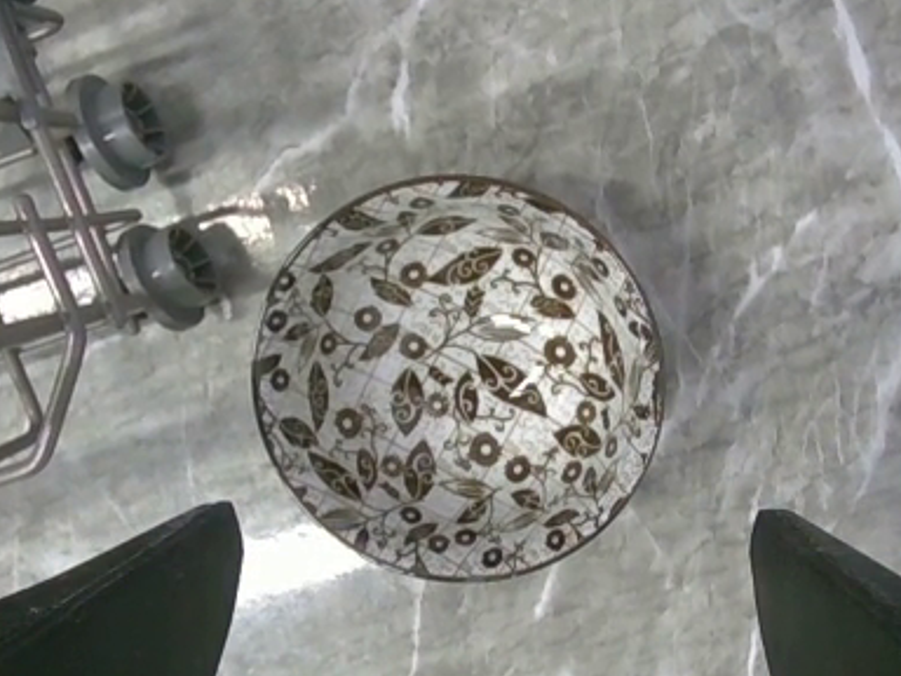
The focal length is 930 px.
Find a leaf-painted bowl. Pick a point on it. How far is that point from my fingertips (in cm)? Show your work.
Where the fingertips would meet: pixel (488, 530), depth ≈ 14.9 cm
Leaf-painted bowl: pixel (461, 350), depth ≈ 30.8 cm
Ahead = object depth - fingertip depth = 30.8 - 14.9 = 15.9 cm
Right of the fingertips ≈ -1.5 cm
Down from the fingertips ≈ -4.0 cm
Distance = √(ahead² + right² + down²) = √(15.9² + (-1.5)² + (-4.0)²) = 16.5 cm
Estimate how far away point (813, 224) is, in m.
0.300
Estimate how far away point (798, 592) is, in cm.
12.3
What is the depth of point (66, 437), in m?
0.335
